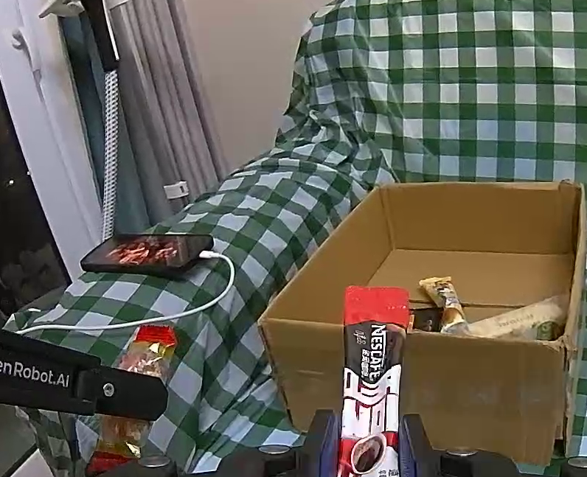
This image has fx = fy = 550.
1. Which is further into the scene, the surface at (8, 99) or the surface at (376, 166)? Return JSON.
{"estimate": "surface at (8, 99)"}
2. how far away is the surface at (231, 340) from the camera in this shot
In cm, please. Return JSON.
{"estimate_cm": 60.8}
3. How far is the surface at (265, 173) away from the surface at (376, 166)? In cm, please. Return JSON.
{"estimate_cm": 18.1}
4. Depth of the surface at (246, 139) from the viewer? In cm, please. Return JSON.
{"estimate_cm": 131.3}
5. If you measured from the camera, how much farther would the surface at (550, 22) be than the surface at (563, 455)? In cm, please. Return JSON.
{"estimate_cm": 30.6}
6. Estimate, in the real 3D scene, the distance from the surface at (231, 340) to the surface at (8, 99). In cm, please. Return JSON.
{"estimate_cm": 92.0}
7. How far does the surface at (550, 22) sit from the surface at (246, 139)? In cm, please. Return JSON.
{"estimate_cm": 77.5}
